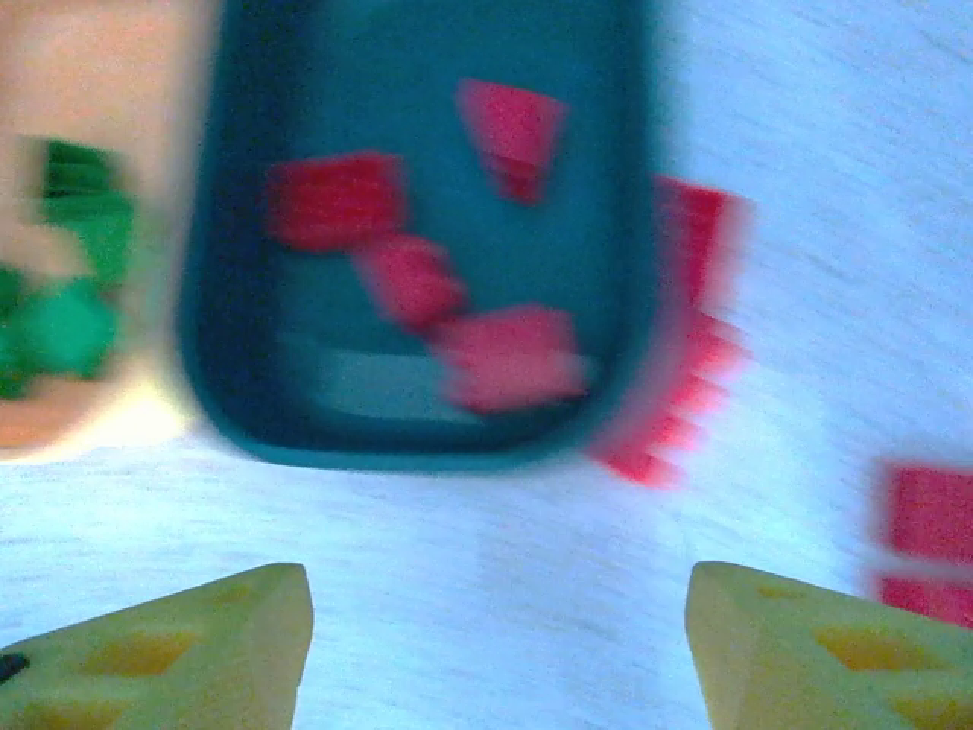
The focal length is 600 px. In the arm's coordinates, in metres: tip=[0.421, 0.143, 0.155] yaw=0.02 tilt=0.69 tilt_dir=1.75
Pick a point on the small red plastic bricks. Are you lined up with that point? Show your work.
Small red plastic bricks: at (336, 198)
Where the gripper would land if it went straight down: (545, 540)
Error right in the image: about -0.080 m
Error up in the image: about 0.138 m
Image right, in the arm's axes = (cos(yaw), sin(yaw)) = (cos(0.02), sin(0.02)) = (1.000, 0.020)
Image up, in the arm's axes = (-sin(yaw), cos(yaw)) = (-0.020, 1.000)
Move = error right * image right + error up * image up = -0.080 * (1.000, 0.020) + 0.138 * (-0.020, 1.000) = (-0.083, 0.136) m
New position = tip + move = (0.421, 0.143) + (-0.083, 0.136) = (0.338, 0.279) m
Distance to move = sqrt((-0.083)^2 + 0.136^2) = 0.159 m
Lined up (within 0.02 m)? 0.159 >= 0.02, so no
